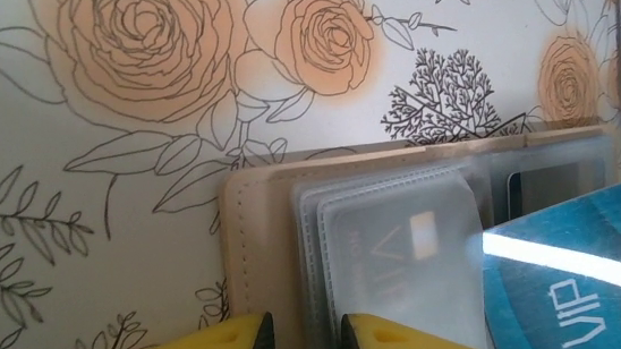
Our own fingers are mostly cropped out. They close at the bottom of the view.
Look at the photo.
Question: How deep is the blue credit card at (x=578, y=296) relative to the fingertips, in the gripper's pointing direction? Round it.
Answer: Approx. 2 cm.

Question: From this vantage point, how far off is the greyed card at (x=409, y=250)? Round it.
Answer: The depth is 11 cm.

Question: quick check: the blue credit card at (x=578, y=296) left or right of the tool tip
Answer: From what I can see, right.

